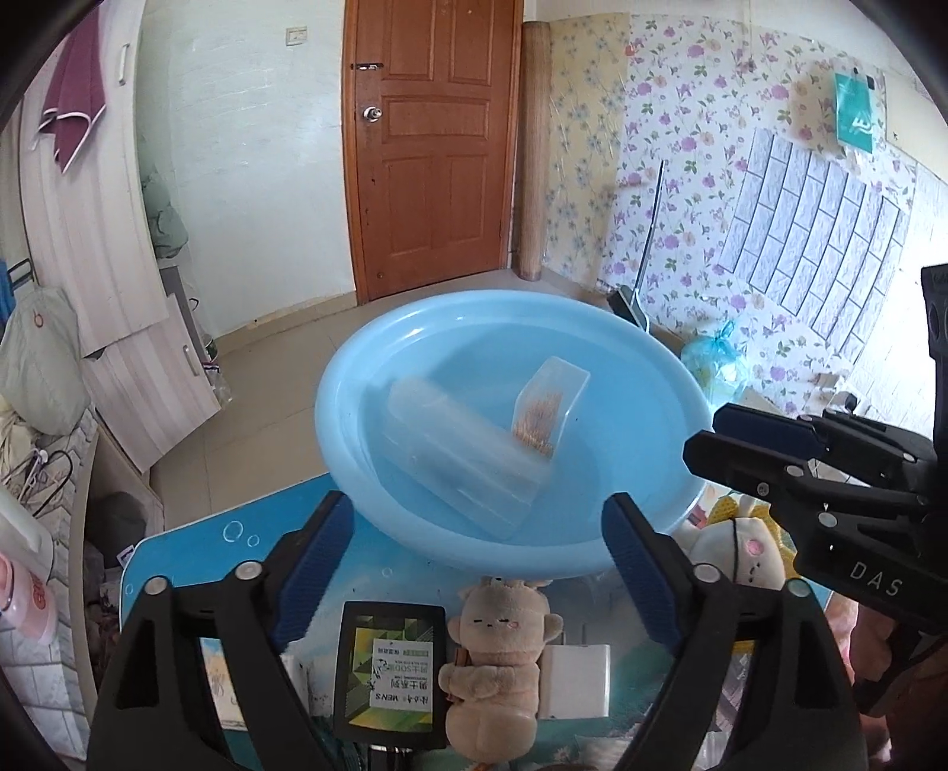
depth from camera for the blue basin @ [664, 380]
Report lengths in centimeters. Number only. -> 24.5
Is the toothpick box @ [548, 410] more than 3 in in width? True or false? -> False
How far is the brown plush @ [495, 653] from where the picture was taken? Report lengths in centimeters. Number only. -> 14.3
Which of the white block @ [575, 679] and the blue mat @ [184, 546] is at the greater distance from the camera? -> blue mat
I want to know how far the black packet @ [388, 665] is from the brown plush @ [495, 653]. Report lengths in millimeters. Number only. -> 60
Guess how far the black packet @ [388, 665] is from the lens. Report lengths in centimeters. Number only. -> 15.2
